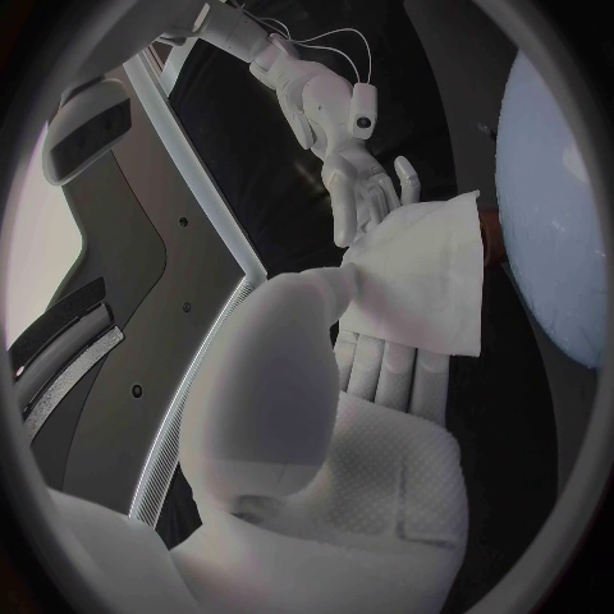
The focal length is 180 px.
Estimate how far the spot at pixel <393, 131> lies from the spot at pixel <234, 179> in the physical scene. In cm, please. Roughly is fine. Answer: 116 centimetres.
nearer the camera? the spot at pixel <393, 131> or the spot at pixel <265, 134> Answer: The spot at pixel <393, 131>.
Along the viewing direction, how far away is the spot at pixel <430, 138> (cm)? Roughly is fine. Answer: 57 centimetres.
How far does the camera sit from the spot at pixel <322, 214> (cm)? Roughly is fine. Answer: 113 centimetres.
Find the distance between the spot at pixel <200, 324> and the camera. In cm, please. Roughly is fine. Answer: 113 centimetres.
Tell me the distance from the viewpoint to the spot at pixel <302, 187>. In cm, please. Roughly is fine. Answer: 105 centimetres.
Roughly how far is the spot at pixel <322, 214> from the spot at pixel <430, 138> in the actual scene (cm)? Roughly is fine. Answer: 76 centimetres.
